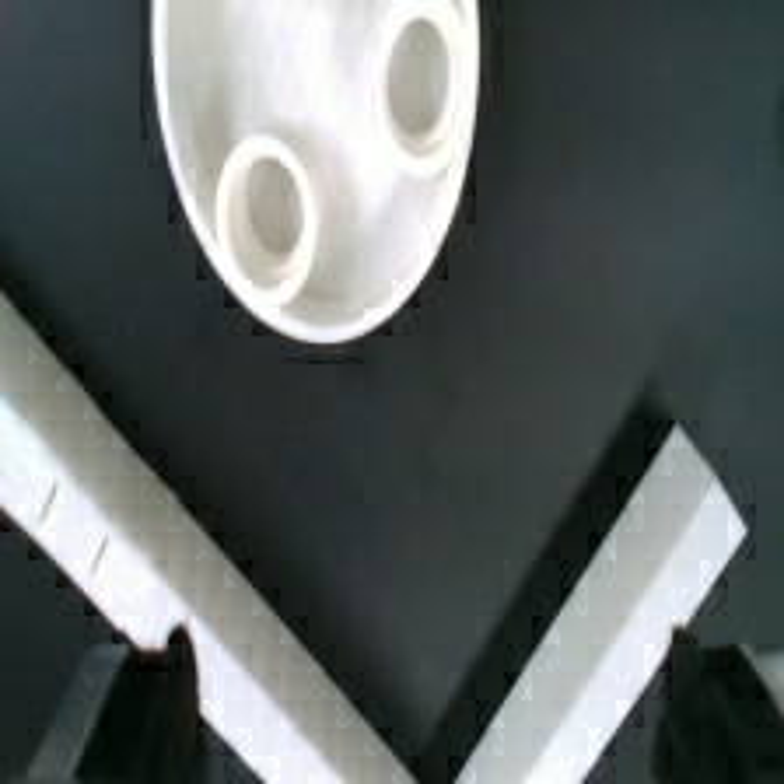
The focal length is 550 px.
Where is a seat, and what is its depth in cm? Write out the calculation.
Pixel: (253, 78)
Edge pixels: (173, 171), (463, 171)
Span in the image = 463 - 173 = 290 px
Physical span ≈ 9.4 cm
Depth = focal length · physical span / span in the image = 550 · 9.4 / 290 = 17.8 cm
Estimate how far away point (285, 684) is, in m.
0.233
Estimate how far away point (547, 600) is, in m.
0.255
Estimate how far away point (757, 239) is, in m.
0.226
